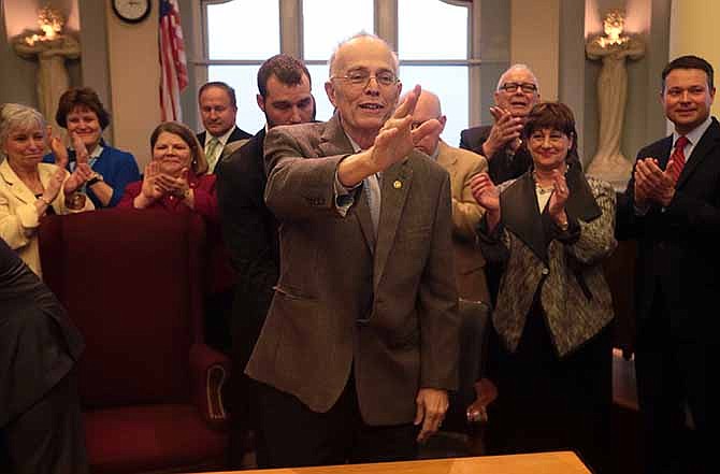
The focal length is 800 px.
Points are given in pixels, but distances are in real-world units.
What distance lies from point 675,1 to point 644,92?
152 inches

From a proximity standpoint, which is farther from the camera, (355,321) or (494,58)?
(494,58)

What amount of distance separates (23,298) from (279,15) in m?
6.03

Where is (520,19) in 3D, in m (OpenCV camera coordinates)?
(1.51, -2.04, 7.48)

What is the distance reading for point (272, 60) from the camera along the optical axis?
2604 mm

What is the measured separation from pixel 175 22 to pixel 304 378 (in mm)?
5444

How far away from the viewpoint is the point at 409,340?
1.90 meters

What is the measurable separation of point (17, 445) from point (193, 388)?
594 mm

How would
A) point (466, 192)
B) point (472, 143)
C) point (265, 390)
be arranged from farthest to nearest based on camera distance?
point (472, 143)
point (466, 192)
point (265, 390)

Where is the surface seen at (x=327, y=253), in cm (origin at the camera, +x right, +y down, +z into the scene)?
(-7, 4, 178)

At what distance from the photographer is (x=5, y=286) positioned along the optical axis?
2.31 meters

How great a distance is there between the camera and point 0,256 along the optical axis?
2283 millimetres

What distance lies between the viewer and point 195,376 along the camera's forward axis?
2.65m

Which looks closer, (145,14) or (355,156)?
(355,156)

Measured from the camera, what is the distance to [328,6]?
315 inches

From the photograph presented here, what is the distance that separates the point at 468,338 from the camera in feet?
6.54

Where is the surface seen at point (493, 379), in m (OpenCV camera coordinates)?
(0.48, 0.52, 2.88)

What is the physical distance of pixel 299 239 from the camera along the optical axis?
1.81 meters

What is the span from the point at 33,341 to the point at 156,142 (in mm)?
1021

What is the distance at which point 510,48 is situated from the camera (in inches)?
299

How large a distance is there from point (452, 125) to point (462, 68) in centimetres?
59

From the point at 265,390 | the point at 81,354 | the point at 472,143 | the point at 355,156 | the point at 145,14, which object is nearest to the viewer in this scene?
the point at 355,156

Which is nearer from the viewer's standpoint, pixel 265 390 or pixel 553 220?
pixel 265 390
